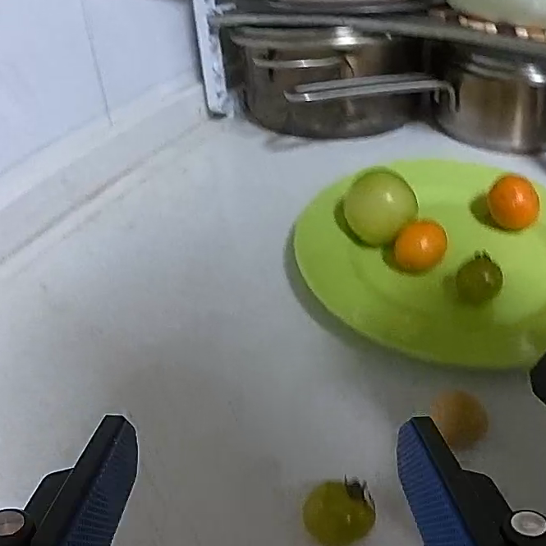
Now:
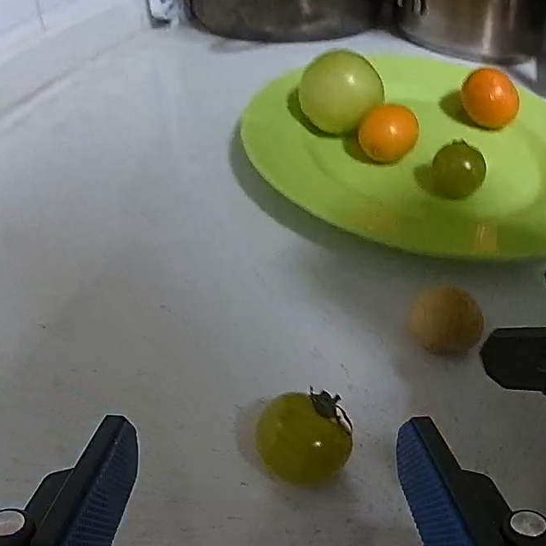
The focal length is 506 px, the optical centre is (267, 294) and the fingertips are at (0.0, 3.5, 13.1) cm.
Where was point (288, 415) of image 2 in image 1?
[326, 498]
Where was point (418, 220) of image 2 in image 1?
[442, 329]
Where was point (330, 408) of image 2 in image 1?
[360, 493]
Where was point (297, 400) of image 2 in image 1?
[334, 486]
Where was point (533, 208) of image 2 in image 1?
out of view
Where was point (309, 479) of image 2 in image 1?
[339, 545]
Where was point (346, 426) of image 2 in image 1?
[371, 506]
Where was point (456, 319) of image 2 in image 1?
[466, 419]
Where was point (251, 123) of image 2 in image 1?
[302, 234]
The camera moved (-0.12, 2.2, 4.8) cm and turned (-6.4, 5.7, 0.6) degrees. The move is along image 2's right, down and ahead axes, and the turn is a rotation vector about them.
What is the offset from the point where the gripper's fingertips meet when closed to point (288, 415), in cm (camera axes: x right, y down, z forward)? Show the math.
Match in image 1: (326, 498)
Lens distortion: too large to triangulate
Estimated depth ≈ 14.6 cm
Right of the camera = (x − centre x) × depth / focal length = (288 − 267) × 14.6 / 506 = 0.6 cm
Down from the camera = (y − centre y) × depth / focal length = (415 − 294) × 14.6 / 506 = 3.5 cm
From the fingertips = (right, down, depth) − fingertips = (0.6, 3.5, 14.6) − (0.0, 3.5, 13.1) = (0.6, 0.0, 1.5) cm
If I closed now, would that point be between the fingertips? maybe
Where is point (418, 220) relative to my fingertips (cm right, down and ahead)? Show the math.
Match in image 1: (442, 329)
Lens distortion: too large to triangulate
Estimated depth ≈ 22.4 cm
Right of the camera ≈ 7.0 cm
Down from the camera ≈ -3.4 cm
From the fingertips = (right, down, depth) − fingertips = (7.0, -3.4, 22.4) − (0.0, 3.5, 13.1) = (7.0, -6.9, 9.3) cm
If I closed now, would that point be between the fingertips? no
